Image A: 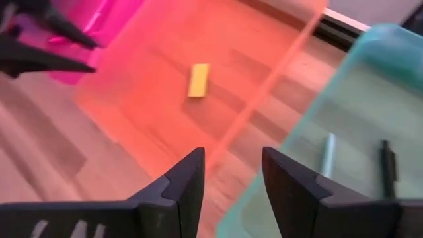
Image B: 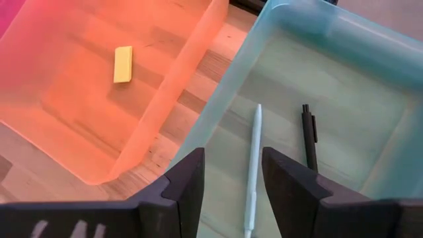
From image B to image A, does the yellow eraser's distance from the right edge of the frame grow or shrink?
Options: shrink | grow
shrink

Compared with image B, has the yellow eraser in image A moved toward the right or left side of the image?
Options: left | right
right

